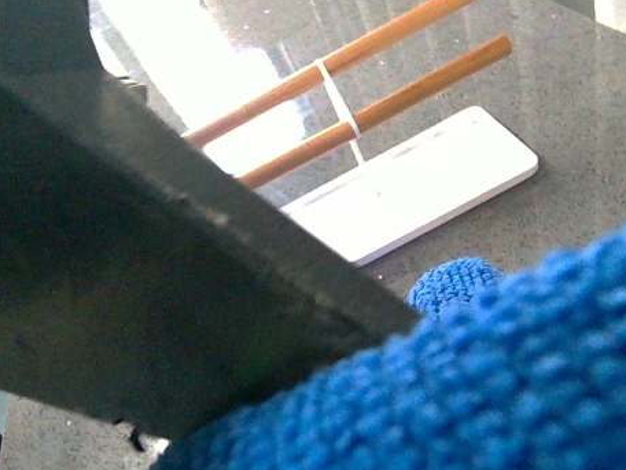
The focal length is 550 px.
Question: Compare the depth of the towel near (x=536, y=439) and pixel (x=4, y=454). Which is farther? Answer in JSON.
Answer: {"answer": "pixel (x=4, y=454)"}

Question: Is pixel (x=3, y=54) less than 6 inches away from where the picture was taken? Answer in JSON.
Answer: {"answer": true}

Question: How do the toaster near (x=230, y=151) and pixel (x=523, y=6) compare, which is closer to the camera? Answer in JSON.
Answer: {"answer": null}

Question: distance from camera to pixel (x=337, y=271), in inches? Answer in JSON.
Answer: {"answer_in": 3}

